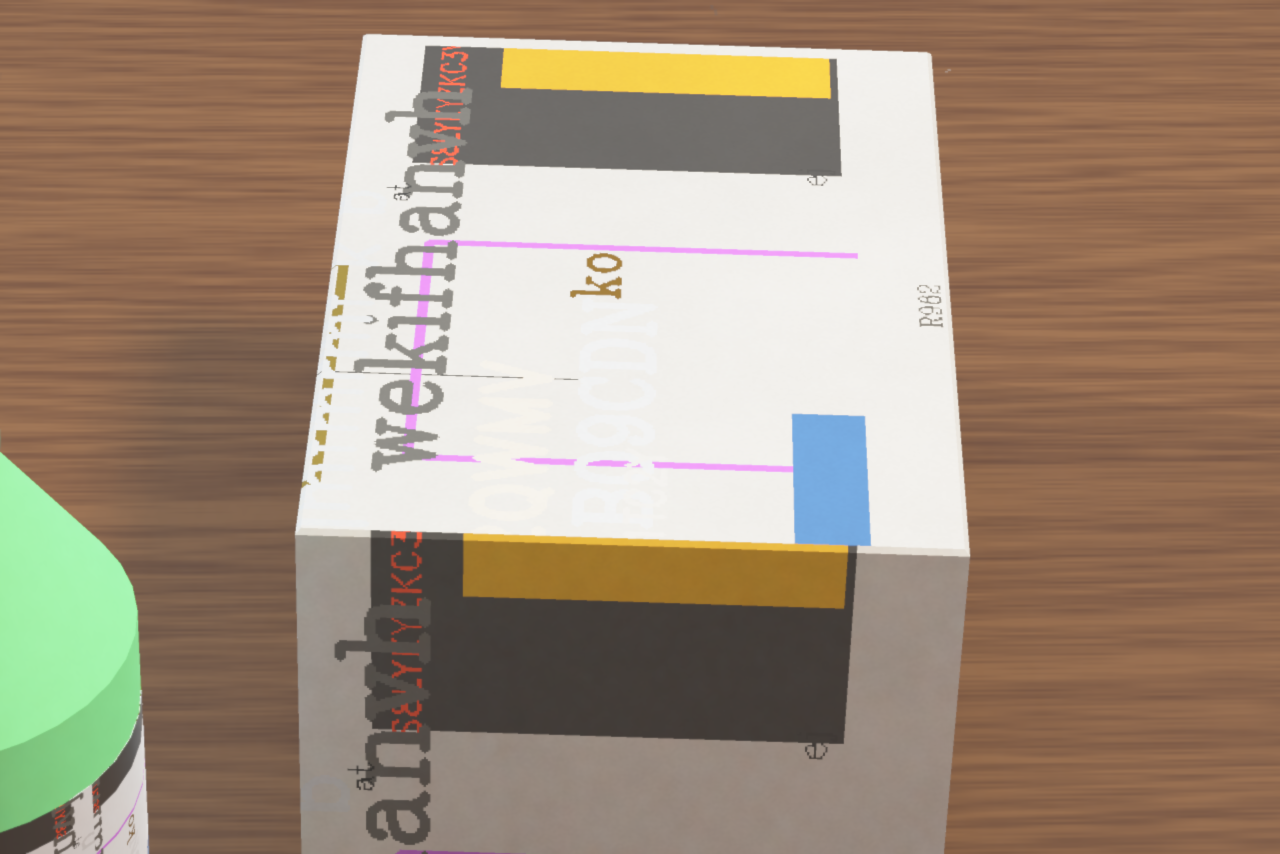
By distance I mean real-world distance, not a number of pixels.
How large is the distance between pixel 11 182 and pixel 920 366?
245 millimetres

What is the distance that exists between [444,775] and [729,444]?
6.9 centimetres

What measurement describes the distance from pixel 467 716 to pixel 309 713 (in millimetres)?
25

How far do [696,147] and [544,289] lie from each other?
0.05 metres

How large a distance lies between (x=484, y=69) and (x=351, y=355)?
9.5cm

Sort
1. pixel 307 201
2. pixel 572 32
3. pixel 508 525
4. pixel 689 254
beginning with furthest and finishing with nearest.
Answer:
pixel 572 32
pixel 307 201
pixel 689 254
pixel 508 525

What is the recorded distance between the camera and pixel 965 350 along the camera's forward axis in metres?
0.84

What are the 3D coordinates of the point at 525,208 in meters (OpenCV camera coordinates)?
(-0.019, -0.037, 0.748)

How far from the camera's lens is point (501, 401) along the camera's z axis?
2.296 ft

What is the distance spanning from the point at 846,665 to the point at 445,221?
114 mm

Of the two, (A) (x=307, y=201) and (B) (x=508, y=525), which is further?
(A) (x=307, y=201)

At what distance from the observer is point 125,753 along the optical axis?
60.7 cm

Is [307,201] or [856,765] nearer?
[856,765]

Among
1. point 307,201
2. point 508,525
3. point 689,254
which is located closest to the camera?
point 508,525

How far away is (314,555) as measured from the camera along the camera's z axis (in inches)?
26.46

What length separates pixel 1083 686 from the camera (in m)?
0.76

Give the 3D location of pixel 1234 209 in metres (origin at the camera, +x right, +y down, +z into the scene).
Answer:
(0.120, -0.044, 0.888)

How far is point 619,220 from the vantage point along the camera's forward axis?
29.35 inches

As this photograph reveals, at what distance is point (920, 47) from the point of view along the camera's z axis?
0.94 meters

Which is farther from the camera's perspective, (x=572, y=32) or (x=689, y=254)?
(x=572, y=32)

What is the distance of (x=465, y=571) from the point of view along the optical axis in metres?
0.67

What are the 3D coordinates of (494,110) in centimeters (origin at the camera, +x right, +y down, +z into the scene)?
(-2.6, -5.6, 77.4)

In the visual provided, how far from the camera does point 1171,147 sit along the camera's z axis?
2.975ft
